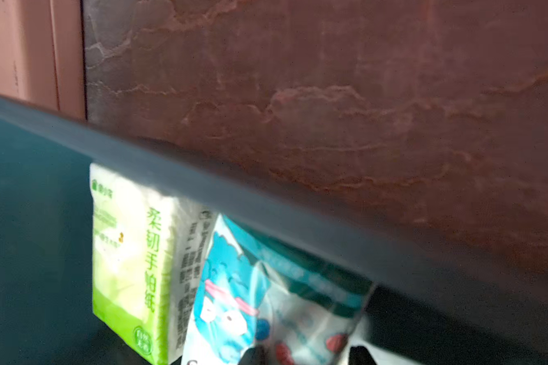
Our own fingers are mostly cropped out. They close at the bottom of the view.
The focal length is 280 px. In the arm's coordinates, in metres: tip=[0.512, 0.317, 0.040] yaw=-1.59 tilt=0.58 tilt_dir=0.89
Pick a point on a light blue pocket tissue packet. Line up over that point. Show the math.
Light blue pocket tissue packet: pixel (239, 307)
Spot straight below the gripper: (304, 364)
Gap right in the picture: about -0.018 m
Gap up in the picture: about 0.021 m
Picture right, in the arm's axes = (cos(yaw), sin(yaw)) = (cos(-1.59), sin(-1.59)) = (-0.019, -1.000)
Picture up, in the arm's axes = (-sin(yaw), cos(yaw)) = (1.000, -0.019)
Move = gap right * picture right + gap up * picture up = -0.018 * (-0.019, -1.000) + 0.021 * (1.000, -0.019) = (0.021, 0.018) m
New position = tip + move = (0.512, 0.317) + (0.021, 0.018) = (0.533, 0.335) m
Length of the move = sqrt(0.021^2 + 0.018^2) = 0.028 m
Lined up already (within 0.02 m)? 0.028 >= 0.02, so no
